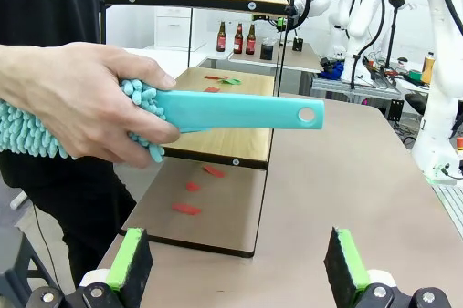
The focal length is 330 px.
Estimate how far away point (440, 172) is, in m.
0.953
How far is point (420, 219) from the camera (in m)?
0.556
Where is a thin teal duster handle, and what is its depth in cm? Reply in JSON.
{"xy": [194, 110], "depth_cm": 25.7}
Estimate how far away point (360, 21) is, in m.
1.991
